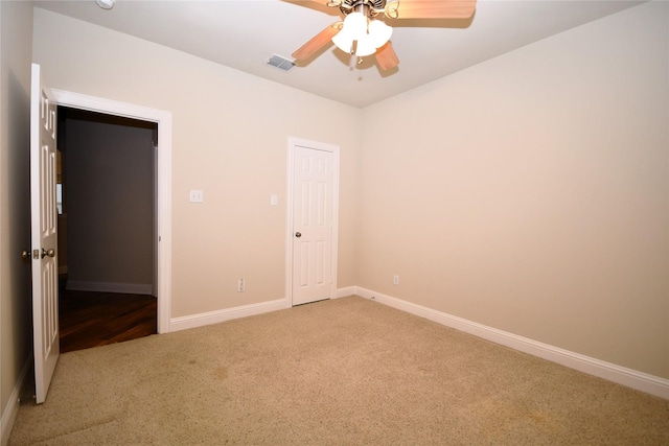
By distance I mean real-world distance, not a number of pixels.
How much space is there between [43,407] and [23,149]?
5.47 feet

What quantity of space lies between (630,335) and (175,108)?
167 inches

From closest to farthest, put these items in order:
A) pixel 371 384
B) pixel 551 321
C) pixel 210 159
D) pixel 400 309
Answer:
1. pixel 371 384
2. pixel 551 321
3. pixel 210 159
4. pixel 400 309

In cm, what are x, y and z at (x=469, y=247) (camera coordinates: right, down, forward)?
(139, 25, 314)

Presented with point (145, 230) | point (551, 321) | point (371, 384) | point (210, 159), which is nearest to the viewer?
point (371, 384)

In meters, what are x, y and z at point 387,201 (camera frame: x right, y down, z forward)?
(0.70, -0.29, 4.05)

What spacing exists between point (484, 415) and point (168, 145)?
3.33m

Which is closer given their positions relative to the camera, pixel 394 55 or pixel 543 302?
pixel 394 55

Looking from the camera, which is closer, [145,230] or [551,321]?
[551,321]

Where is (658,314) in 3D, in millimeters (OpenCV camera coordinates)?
(2222, 632, 2102)

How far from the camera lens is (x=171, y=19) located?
247 centimetres

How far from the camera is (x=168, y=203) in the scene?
2961mm

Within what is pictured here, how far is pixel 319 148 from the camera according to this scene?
4059 millimetres

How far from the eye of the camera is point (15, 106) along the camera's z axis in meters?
1.88

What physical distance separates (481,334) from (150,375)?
9.56 ft

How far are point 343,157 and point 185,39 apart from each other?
2254 millimetres

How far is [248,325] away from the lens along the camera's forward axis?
3.22 m

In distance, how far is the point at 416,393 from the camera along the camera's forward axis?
6.78ft

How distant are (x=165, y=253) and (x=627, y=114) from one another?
13.0 feet

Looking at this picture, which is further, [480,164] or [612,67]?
[480,164]

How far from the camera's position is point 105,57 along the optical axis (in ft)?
8.61

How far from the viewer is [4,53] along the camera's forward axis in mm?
1675

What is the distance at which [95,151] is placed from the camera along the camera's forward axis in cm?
458
